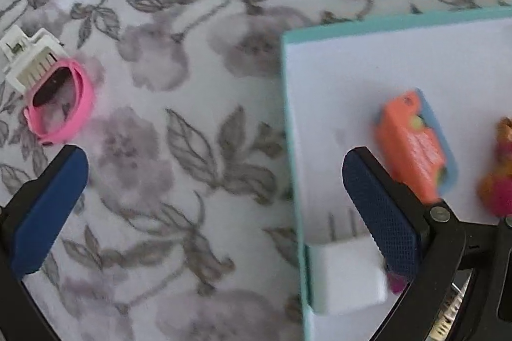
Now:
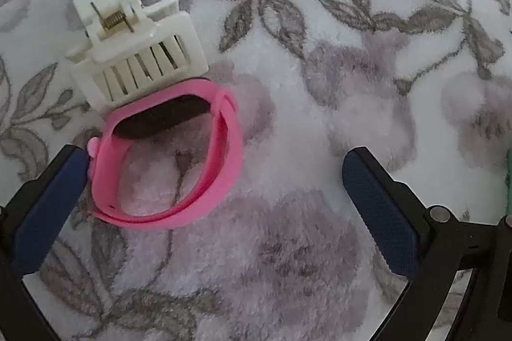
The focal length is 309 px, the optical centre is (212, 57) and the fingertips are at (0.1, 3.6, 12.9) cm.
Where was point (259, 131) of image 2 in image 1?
[97, 83]
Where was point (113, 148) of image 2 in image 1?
[35, 111]
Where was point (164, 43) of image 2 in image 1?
[44, 52]
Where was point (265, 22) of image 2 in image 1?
[97, 26]
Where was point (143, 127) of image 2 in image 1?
[44, 97]
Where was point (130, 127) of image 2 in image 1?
[38, 99]
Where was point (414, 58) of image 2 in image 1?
[187, 18]
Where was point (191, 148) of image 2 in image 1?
[68, 101]
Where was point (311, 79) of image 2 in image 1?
[122, 49]
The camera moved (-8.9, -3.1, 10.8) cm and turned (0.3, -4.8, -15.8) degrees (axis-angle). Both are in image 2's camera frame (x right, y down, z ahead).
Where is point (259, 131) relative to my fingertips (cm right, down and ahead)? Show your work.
Same point in image 1: (97, 83)
Lens distortion: small
With the camera's turn undone = (97, 83) rotated by (-0.3, 4.8, 15.8) degrees = (122, 56)
Shift in x = 122 - 259 = -137 px
Pixels from centre = 122 - 212 = -90 px
Depth = (focal length * move right - pixels from centre * move ahead) / shift = (309 * (-8.9) - (-90) * 10.8) / (-137) = (-2750.1 - (-972)) / (-137) = -1778.1 / (-137) = 13.0 cm
Right of the camera = (x - centre x) * depth / focal length = (259 - 212) * 13.0 / 309 = 2.0 cm
Down from the camera = (y - centre y) * depth / focal length = (131 - 57) * 13.0 / 309 = 3.1 cm
From the fingertips = (right, down, depth) - fingertips = (2.0, 3.1, 13.0) - (0.1, 3.6, 12.9) = (1.9, -0.5, 0.1) cm
Is that point where the fingertips would close? yes
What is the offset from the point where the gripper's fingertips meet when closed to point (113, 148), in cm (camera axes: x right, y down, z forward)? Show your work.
Same point in image 1: (35, 111)
Lens distortion: too large to triangulate
Depth ≈ 11.4 cm
Right of the camera ≈ -3.9 cm
Down from the camera ≈ 3.6 cm
From the fingertips = (right, down, depth) - fingertips = (-3.9, 3.6, 11.4) - (0.1, 3.6, 12.9) = (-4.0, 0.0, -1.5) cm
Is that point where the fingertips would close? maybe
